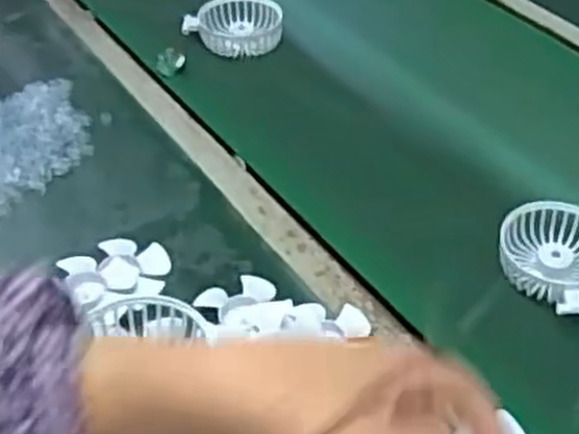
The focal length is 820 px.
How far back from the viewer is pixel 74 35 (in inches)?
36.28

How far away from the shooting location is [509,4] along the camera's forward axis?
3.207 ft

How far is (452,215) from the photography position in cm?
79.6

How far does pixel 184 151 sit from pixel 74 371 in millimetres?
450

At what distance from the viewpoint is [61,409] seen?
33.1 cm

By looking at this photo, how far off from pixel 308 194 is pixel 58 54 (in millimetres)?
316

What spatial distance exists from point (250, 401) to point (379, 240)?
0.504m

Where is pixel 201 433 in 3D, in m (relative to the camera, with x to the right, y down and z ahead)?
(-0.035, 0.087, 0.341)

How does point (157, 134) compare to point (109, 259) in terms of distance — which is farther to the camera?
point (157, 134)

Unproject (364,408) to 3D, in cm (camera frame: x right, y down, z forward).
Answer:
(3.0, 7.5, 32.2)

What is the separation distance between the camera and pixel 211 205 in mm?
704

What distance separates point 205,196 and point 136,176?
6.8 centimetres

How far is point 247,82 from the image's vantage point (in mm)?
870

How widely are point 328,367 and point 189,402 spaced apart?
5.6 centimetres

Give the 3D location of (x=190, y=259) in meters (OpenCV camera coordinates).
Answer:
(-0.077, 0.033, 0.655)

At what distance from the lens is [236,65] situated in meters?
0.884

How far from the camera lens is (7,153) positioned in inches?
29.61

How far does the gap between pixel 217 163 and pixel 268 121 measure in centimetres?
12.2

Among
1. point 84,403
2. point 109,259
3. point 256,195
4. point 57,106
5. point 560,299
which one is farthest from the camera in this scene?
point 57,106

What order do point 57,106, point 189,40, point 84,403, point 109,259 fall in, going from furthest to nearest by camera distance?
point 189,40, point 57,106, point 109,259, point 84,403

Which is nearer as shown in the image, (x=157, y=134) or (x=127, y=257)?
(x=127, y=257)

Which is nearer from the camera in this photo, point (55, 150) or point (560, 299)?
point (560, 299)

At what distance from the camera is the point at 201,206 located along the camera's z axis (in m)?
0.704
